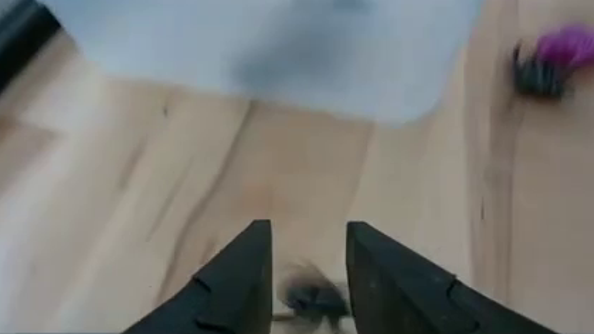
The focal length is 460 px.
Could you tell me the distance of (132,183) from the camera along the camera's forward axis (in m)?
0.182

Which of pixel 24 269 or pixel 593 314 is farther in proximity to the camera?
pixel 24 269

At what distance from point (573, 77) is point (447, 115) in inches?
2.28

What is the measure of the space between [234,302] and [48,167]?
0.520ft

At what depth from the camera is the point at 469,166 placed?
17.6 centimetres

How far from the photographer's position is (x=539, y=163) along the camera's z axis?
0.573 feet

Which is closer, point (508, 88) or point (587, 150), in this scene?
point (587, 150)

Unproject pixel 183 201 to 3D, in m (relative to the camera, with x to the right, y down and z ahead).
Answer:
(-0.044, 0.013, 0.176)

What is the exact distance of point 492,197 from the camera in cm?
16.8

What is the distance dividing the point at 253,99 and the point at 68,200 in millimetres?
88

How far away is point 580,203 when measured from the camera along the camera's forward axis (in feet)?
0.539

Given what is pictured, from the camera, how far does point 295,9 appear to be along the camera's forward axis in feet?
0.503

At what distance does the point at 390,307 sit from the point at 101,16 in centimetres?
16.5

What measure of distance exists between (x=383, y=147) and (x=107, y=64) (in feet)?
0.442

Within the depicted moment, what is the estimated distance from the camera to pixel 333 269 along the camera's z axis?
0.156 m

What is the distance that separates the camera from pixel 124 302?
153mm

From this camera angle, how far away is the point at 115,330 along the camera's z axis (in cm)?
14.8

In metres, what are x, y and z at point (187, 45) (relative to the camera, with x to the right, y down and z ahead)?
(-0.045, -0.050, 0.185)

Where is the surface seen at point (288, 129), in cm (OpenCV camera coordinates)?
(-0.4, -1.6, 19.4)

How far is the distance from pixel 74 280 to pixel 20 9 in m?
0.159

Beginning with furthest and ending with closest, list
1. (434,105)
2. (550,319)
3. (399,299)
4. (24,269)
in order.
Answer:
1. (434,105)
2. (24,269)
3. (550,319)
4. (399,299)

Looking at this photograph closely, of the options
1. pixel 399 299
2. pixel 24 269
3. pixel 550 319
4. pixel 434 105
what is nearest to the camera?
pixel 399 299
